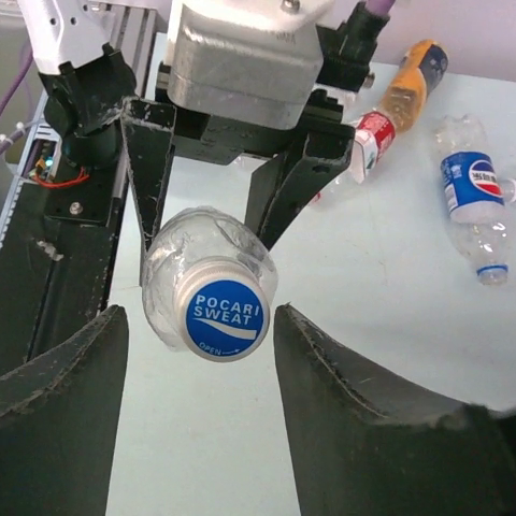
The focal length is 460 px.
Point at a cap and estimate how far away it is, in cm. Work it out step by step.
Position in the image: (221, 300)
Endpoints: (221, 258), (221, 361)
Span in pixels = 361 − 258 = 103 px
Actual span ≈ 3.2 cm
Depth = focal length × actual span / span in pixels = 460 × 3.2 / 103 = 14.3 cm
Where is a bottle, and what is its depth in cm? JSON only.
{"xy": [477, 226], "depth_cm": 54.2}
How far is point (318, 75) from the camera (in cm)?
14.0
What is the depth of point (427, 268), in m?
0.55
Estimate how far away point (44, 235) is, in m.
0.51
